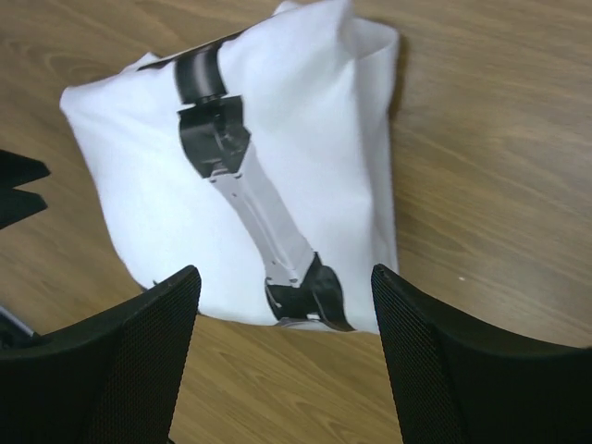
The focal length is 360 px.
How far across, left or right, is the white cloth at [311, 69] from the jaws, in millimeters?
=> right by 14 millimeters
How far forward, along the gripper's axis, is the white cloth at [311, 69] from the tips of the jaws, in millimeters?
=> 112 millimeters
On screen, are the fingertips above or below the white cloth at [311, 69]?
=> below
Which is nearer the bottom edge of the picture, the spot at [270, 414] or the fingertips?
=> the spot at [270, 414]
